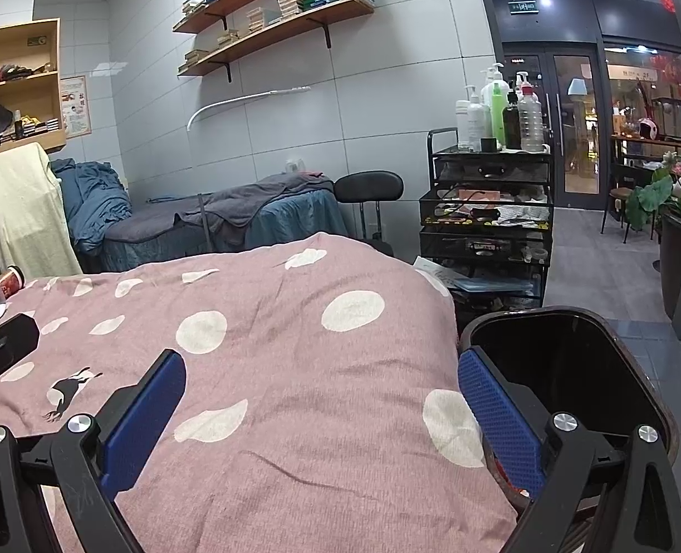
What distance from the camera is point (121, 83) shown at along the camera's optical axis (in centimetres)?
222.3

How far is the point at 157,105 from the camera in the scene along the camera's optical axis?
6.795ft

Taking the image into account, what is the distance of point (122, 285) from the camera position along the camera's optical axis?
61.7cm

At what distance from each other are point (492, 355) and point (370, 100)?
4.194ft

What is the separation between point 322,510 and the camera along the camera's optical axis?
0.15 metres

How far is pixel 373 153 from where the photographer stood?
1.46 meters

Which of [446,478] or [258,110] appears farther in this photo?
[258,110]

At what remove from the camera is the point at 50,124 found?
134.3 cm

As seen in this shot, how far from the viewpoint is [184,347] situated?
38.4 centimetres

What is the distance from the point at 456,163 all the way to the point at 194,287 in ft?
2.40

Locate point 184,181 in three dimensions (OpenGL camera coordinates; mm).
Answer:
(-1120, 675, -2213)

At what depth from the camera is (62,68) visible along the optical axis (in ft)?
6.03

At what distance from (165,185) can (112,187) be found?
1.446ft

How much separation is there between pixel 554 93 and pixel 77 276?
15.360ft

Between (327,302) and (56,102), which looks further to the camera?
(56,102)

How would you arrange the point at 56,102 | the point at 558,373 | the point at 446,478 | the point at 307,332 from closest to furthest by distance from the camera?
the point at 446,478, the point at 307,332, the point at 558,373, the point at 56,102

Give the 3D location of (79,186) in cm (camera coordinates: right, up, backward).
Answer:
(-190.9, 63.6, -191.2)

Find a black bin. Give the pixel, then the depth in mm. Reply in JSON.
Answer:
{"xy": [593, 360], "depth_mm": 354}
